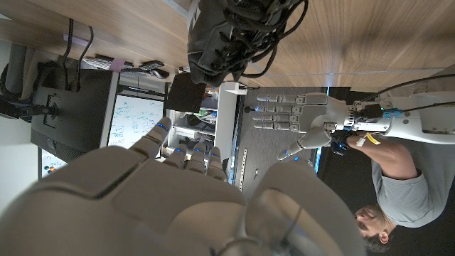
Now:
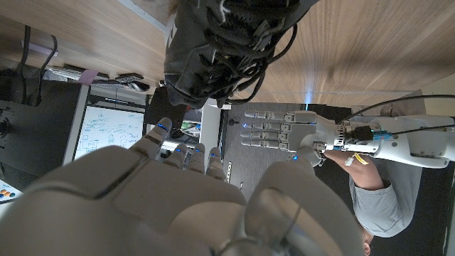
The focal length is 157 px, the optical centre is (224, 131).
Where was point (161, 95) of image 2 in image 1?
[179, 81]
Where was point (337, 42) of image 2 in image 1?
[353, 16]
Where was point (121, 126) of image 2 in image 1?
[143, 113]
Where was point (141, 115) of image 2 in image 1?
[161, 103]
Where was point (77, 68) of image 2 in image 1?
[106, 58]
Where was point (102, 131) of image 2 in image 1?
[127, 117]
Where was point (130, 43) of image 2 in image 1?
[155, 30]
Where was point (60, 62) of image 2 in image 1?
[93, 53]
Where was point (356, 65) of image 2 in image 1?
[375, 40]
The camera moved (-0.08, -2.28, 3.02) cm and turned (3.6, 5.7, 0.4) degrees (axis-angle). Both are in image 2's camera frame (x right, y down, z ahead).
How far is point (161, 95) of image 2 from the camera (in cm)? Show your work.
Same point in image 1: (179, 81)
Lens distortion: small
With the camera's turn undone = (179, 81) rotated by (-3.6, -5.7, -0.4) degrees = (162, 91)
Disparity in y = 91 - 95 = -4 px, too small to triangulate
Depth ~ 81.2 cm
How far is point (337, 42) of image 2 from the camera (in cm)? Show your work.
Same point in image 1: (353, 16)
Lens distortion: small, but non-square pixels can throw off triangulation
Depth ~ 24.0 cm
